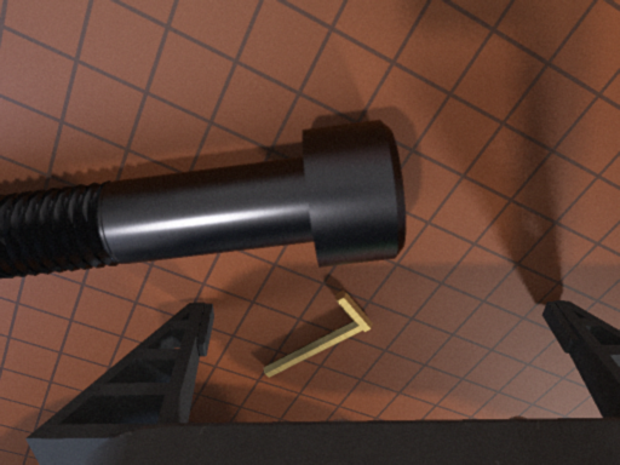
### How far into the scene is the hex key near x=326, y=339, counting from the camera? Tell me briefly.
The camera is 0.149 meters from the hex key near x=326, y=339.

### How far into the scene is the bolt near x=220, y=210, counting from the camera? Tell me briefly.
The camera is 0.099 meters from the bolt near x=220, y=210.

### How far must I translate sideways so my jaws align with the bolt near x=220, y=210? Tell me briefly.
0.040 meters to the left.

